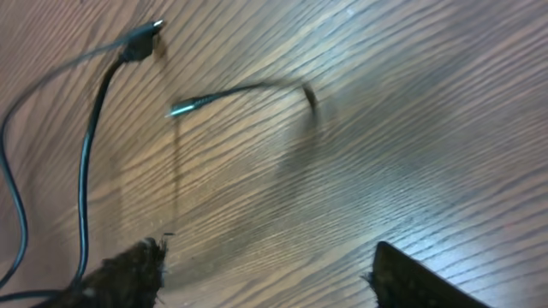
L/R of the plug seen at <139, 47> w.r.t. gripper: Left
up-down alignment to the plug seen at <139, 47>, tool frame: 0.055 metres up
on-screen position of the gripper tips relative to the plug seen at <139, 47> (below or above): Below
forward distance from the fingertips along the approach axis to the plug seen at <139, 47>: 0.188 metres
